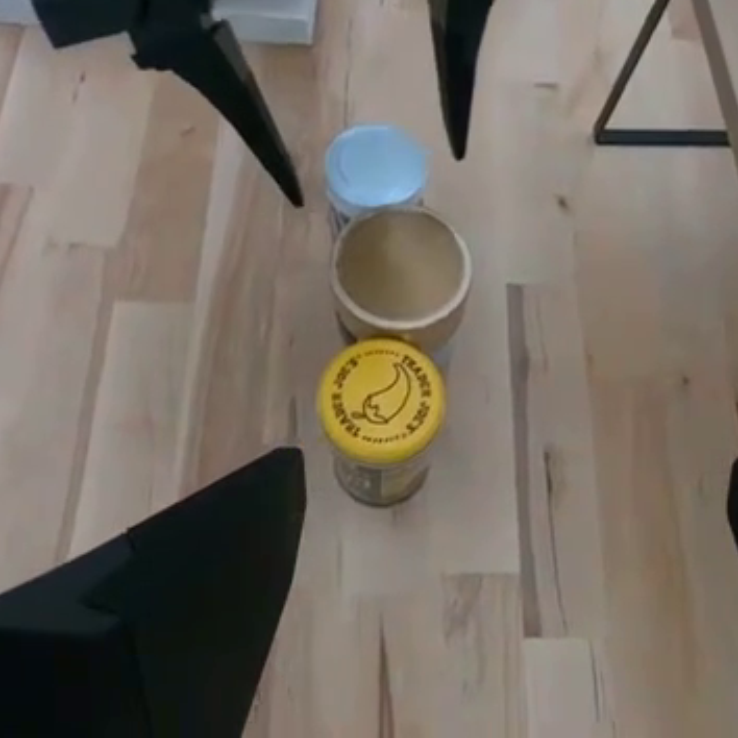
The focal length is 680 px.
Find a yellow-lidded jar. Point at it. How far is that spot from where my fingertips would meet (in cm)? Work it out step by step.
Where the fingertips would meet: pixel (524, 485), depth: about 10.9 cm
Yellow-lidded jar: pixel (382, 386), depth: about 25.7 cm
Forward = object depth - fingertip depth = 25.7 - 10.9 = 14.8 cm
Right of the fingertips: about -3.9 cm
Down from the fingertips: about -1.3 cm
Straight-line distance = sqrt(forward^2 + right^2 + down^2) = sqrt(14.8^2 + (-3.9)^2 + (-1.3)^2) = 15.4 cm
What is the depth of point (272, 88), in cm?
43.8
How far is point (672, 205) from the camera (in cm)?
43.5
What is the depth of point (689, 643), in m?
0.340
